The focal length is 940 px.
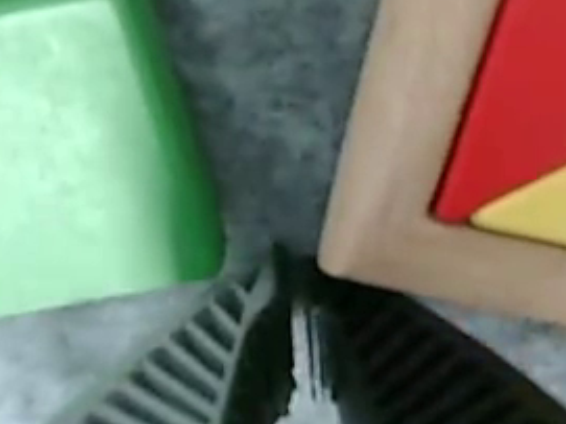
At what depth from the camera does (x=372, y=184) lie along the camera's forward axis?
0.108 metres

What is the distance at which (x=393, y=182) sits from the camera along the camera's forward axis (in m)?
0.107

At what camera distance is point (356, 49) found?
0.113 metres

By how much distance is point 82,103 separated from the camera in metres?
0.111

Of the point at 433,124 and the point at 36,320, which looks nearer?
the point at 433,124

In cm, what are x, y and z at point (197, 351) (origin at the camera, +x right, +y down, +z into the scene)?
(-0.9, 1.6, 10.9)

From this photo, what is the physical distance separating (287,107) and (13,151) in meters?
0.032

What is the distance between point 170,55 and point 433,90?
0.033 meters

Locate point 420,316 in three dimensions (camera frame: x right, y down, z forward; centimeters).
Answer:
(1.7, 1.3, 11.4)

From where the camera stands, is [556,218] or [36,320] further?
[36,320]

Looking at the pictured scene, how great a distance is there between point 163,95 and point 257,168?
17 mm

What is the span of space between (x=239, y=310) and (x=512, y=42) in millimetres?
47

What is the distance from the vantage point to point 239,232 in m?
0.129

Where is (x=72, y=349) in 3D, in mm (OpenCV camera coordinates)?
(-30, 20, 141)

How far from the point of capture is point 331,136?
0.120 metres

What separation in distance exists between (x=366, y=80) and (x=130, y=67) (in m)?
0.027

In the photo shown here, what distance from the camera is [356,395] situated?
0.104m

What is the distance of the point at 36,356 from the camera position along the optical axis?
14.2cm

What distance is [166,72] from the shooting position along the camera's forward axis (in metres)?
0.111

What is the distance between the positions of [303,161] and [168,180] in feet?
0.057

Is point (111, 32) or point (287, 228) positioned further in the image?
point (287, 228)
